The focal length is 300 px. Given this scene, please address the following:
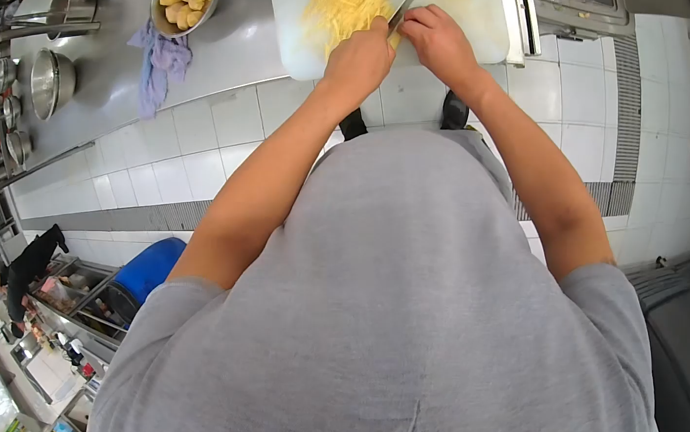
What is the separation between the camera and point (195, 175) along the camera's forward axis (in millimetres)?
1707

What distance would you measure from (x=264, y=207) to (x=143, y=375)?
230 mm

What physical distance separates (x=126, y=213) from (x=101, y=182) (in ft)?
1.191

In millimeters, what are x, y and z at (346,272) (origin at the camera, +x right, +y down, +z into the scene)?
(1, 39, 206)

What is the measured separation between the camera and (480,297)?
0.584 feet

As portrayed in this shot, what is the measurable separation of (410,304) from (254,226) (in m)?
0.224

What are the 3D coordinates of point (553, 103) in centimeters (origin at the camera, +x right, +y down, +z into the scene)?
(102.4, -54.2, 112.5)

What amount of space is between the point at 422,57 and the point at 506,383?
422mm

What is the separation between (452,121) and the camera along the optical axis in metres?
1.301

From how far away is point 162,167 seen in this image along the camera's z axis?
5.719 ft

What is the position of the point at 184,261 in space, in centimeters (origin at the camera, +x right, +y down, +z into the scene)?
(-18.4, 5.3, 30.9)

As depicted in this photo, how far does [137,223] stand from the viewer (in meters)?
2.062

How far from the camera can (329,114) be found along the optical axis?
0.352 m

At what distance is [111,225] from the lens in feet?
6.990

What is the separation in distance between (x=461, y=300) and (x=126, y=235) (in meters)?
2.927

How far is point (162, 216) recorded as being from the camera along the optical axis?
200.4cm

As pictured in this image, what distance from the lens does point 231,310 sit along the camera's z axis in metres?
0.190
